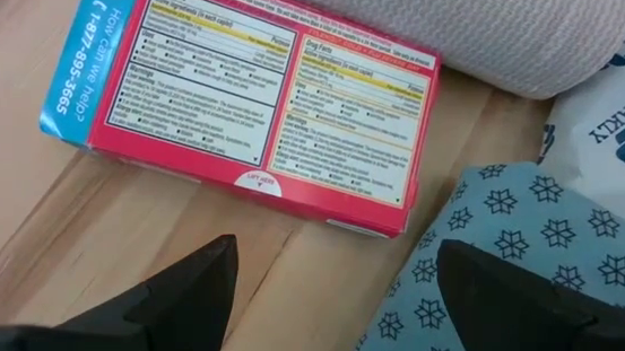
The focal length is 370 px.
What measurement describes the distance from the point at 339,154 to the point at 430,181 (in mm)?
54

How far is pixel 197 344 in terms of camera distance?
0.244 ft

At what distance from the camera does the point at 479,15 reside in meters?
0.137

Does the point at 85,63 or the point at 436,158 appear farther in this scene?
the point at 436,158

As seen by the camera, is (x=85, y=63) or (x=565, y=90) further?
(x=565, y=90)

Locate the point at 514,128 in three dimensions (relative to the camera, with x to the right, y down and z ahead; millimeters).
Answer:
(99, -23, 182)

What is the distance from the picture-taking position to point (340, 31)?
14.5cm

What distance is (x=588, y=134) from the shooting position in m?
0.156

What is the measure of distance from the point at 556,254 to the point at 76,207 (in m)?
0.170

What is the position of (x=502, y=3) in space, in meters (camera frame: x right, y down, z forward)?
(0.069, -0.062, 0.135)

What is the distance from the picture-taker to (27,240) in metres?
0.129

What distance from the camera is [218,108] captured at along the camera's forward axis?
0.130 meters

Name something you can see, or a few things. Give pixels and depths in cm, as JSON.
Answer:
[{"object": "red-and-white printed box", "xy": [251, 94], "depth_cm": 13.3}, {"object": "blue-grey patterned cloth", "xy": [530, 220], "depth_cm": 12.5}]

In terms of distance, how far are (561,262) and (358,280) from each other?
2.86 inches

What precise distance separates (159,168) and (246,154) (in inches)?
1.22

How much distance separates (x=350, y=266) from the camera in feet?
0.505

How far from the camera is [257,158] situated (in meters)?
0.131
